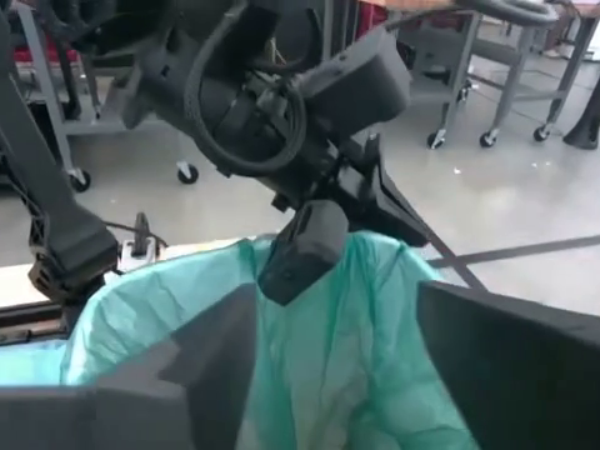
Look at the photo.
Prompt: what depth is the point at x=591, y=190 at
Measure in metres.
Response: around 2.64 m

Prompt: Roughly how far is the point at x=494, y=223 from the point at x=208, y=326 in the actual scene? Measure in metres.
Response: around 2.45 m

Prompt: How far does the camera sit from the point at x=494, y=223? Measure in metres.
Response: around 2.27 m

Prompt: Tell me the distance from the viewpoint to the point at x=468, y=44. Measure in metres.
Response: around 2.89 m

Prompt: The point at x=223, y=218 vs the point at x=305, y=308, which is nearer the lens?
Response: the point at x=305, y=308

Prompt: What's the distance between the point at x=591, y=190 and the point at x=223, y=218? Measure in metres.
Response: around 2.38 m

